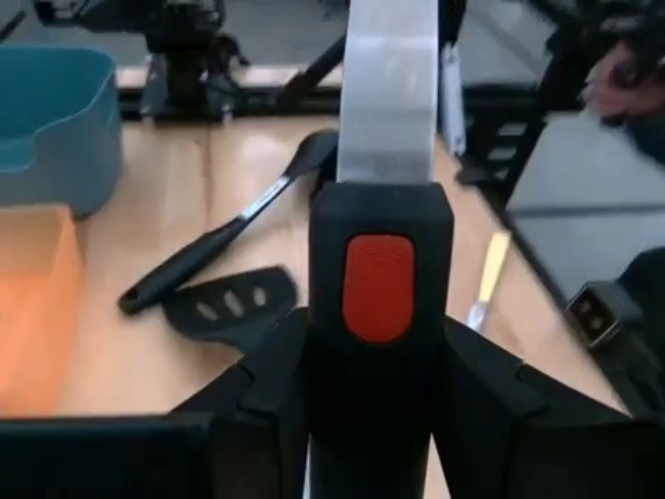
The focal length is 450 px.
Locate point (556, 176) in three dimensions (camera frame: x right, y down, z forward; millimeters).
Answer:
(1105, -360, 2224)

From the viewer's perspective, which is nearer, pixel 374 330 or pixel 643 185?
pixel 374 330

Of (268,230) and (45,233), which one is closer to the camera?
(45,233)

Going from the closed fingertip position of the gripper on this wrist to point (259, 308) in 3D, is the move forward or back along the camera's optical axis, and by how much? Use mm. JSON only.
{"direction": "forward", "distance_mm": 277}

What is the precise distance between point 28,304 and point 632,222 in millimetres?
2258

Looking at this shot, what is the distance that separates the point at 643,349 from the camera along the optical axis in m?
0.376

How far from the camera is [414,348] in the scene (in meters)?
0.082

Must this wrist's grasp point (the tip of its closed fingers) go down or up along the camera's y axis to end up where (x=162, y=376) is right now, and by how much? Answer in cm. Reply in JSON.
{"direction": "down", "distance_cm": 8.3}

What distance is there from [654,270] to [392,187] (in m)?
0.856

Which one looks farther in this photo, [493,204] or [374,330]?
[493,204]

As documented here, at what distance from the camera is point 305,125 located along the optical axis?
684 millimetres

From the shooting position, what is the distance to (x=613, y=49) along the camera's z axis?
0.653 metres

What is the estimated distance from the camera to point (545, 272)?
492 mm

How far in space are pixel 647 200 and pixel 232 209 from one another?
2.283 metres

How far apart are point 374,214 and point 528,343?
39.6 centimetres

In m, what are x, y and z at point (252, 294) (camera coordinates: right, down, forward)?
(-0.072, 0.041, 0.405)

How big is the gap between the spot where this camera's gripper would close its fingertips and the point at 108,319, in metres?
0.360

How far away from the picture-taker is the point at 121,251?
1.511 feet

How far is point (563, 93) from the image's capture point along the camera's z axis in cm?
76.6

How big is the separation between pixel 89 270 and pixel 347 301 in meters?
0.432

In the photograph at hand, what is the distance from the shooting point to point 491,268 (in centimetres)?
49.0

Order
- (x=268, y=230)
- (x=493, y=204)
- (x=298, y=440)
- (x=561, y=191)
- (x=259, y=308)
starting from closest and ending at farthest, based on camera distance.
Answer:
1. (x=298, y=440)
2. (x=259, y=308)
3. (x=268, y=230)
4. (x=493, y=204)
5. (x=561, y=191)

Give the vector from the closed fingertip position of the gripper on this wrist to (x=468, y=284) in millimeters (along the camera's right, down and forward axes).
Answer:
(133, 17, 359)

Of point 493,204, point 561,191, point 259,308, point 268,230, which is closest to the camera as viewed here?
point 259,308

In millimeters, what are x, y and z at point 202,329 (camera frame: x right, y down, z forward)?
(-106, 65, 364)

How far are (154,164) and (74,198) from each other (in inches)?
5.40

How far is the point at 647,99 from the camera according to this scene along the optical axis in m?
0.649
